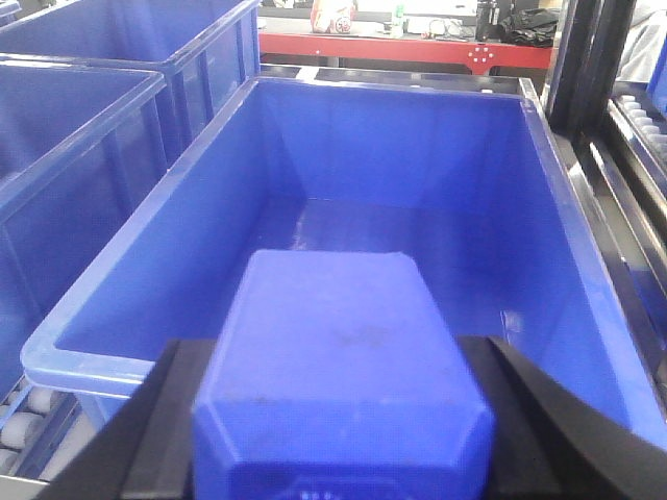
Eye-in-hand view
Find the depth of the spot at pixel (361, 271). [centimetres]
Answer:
10.4 centimetres
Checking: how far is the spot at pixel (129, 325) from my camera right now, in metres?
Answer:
0.384 metres
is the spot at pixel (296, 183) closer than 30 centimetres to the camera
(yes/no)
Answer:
No
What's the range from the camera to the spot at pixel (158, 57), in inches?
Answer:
44.2 inches
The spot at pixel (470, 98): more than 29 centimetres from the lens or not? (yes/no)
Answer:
Yes
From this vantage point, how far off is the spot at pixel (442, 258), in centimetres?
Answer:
62.8 centimetres
